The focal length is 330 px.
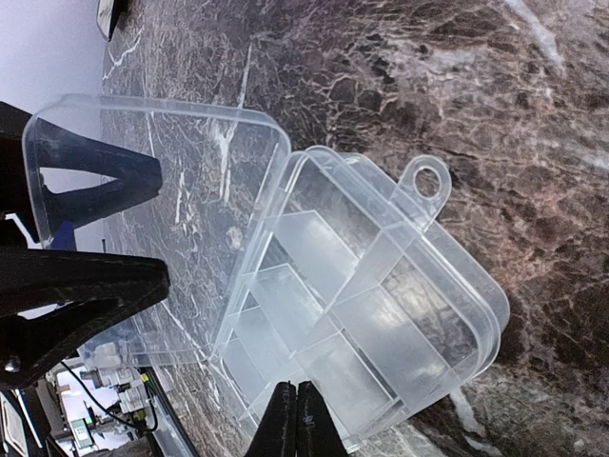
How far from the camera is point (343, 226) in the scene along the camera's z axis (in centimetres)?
9.2

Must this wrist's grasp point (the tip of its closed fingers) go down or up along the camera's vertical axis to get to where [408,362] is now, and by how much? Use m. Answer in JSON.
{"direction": "up", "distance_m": 0.017}

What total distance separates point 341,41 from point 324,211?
0.050m

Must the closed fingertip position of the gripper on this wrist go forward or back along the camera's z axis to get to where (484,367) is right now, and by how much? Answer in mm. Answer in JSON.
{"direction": "back", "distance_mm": 30}

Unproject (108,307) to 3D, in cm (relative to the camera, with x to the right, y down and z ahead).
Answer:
(-5.4, 2.2, 8.2)

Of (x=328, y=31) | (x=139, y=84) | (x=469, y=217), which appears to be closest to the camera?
(x=469, y=217)

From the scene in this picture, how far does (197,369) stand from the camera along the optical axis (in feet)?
0.751

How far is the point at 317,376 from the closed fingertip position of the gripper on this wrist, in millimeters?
10

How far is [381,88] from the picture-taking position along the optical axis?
0.247 feet

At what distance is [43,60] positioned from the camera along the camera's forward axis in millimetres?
400

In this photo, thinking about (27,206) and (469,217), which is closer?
(469,217)

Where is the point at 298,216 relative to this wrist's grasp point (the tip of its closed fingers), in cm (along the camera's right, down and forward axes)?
(0.1, -5.6, 0.6)

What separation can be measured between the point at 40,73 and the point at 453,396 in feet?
2.223

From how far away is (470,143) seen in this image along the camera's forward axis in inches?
2.40

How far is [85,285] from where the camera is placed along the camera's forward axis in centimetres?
6.9

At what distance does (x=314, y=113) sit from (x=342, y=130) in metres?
0.012

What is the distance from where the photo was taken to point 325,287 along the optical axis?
3.73 inches

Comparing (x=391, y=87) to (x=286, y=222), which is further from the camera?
(x=286, y=222)

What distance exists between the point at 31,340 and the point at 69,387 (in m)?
4.049

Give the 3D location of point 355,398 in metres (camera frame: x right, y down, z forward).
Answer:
(0.019, 0.053, 0.091)

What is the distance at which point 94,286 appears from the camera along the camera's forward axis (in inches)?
2.78

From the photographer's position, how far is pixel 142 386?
65.7cm

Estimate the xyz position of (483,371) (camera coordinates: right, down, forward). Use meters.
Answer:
(0.045, 0.034, 0.064)

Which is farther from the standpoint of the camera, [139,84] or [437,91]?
[139,84]

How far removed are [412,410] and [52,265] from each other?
0.333 ft

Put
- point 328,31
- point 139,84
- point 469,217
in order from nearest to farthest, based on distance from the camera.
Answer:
1. point 469,217
2. point 328,31
3. point 139,84

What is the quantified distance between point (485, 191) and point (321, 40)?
0.064 m
